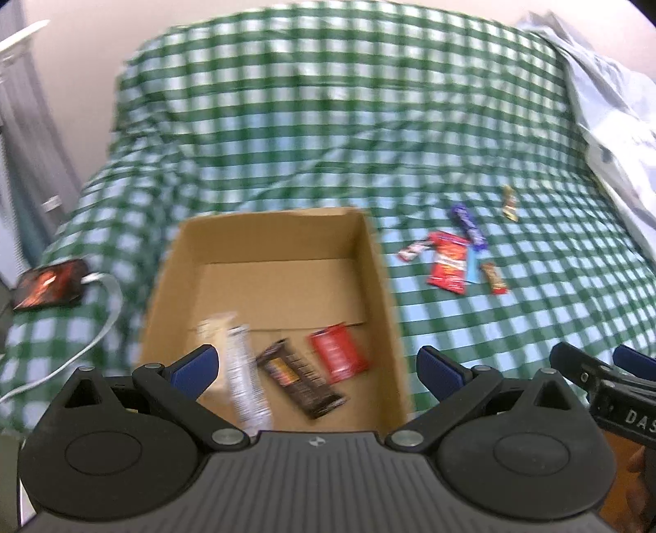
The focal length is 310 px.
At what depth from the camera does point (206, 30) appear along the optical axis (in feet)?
1.568

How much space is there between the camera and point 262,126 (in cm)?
62.4

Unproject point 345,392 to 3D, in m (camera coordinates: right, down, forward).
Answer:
(0.032, 0.149, 0.363)

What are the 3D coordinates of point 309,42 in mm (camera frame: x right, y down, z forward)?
(-22, -505, 525)

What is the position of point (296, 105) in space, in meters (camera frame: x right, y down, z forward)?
(-0.050, -0.375, 0.605)

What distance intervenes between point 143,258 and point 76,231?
0.443 feet

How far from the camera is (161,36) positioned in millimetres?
476

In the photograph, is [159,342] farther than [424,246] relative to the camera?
No

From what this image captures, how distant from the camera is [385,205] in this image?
638 mm

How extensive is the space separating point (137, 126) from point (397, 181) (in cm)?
62.8

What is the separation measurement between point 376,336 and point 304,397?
12.1 cm

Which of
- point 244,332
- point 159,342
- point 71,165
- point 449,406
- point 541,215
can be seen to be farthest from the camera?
point 71,165

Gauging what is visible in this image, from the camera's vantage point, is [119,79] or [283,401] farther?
[119,79]

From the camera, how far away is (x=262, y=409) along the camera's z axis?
33.6 centimetres

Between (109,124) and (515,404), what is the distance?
1092mm

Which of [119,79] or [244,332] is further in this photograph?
[119,79]

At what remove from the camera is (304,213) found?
0.445 m

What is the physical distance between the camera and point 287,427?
0.335m

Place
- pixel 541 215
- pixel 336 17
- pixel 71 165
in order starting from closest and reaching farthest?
pixel 336 17
pixel 541 215
pixel 71 165

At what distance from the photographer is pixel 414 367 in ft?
1.331

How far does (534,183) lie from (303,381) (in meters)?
0.819

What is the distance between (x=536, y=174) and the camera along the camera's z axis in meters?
0.691

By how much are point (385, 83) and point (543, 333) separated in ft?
2.005
